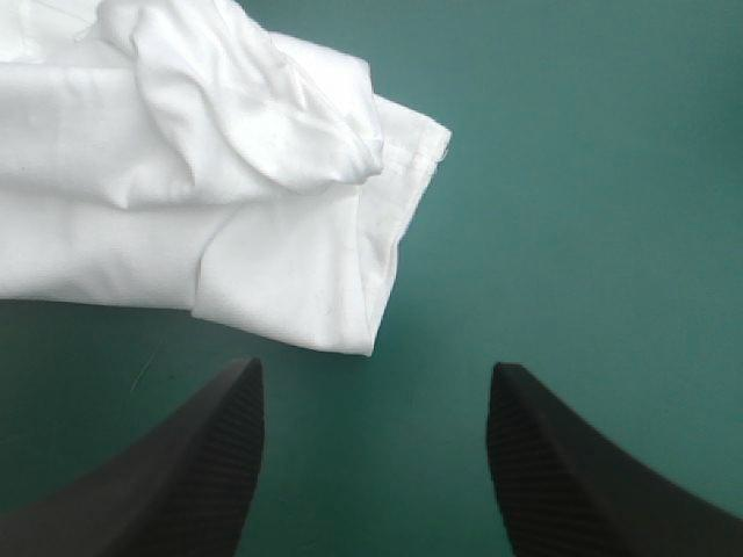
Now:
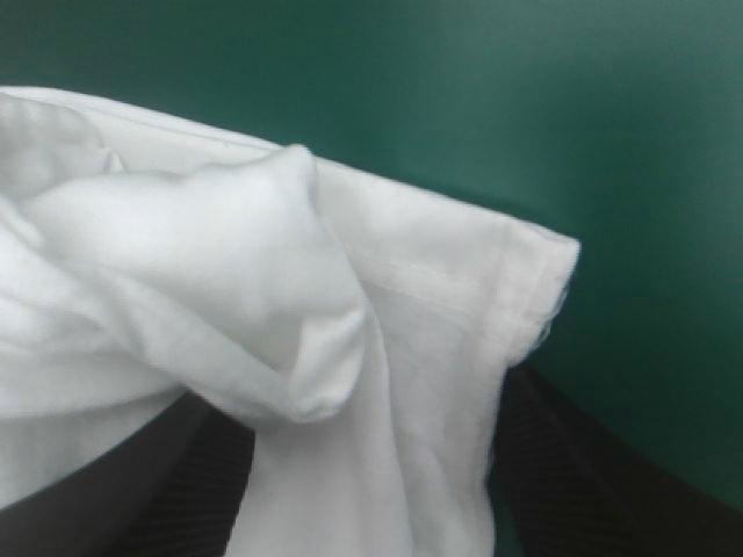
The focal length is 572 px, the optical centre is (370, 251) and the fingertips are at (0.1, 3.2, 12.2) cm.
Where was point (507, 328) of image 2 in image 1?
[424, 165]
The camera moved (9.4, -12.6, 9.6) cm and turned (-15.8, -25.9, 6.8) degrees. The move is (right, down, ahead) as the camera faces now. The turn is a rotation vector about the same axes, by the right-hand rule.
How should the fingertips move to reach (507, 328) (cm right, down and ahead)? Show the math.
In image 1: (424, 165)
Lens distortion: small
Without the rotation = (424, 165) rotated by (15.8, 25.9, -6.8) degrees = (714, -67)
Shift in y = -67 - 328 = -395 px
Pixels from centre = -67 - 251 = -318 px
Depth = (focal length * move down - pixels from centre * move ahead) / shift = (572 * (-12.6) - (-318) * 9.6) / (-395) = (-7207.2 - (-3052.8)) / (-395) = -4154.4 / (-395) = 10.5 cm
Right of the camera = (x - centre x) * depth / focal length = (507 - 370) * 10.5 / 572 = 2.5 cm
Down from the camera = (y - centre y) * depth / focal length = (328 - 251) * 10.5 / 572 = 1.4 cm
Offset = (right, down, depth) - fingertips = (2.5, 1.4, 10.5) - (0.1, 3.2, 12.2) = (2.4, -1.8, -1.7) cm
Would closing now pinch that exact spot? no
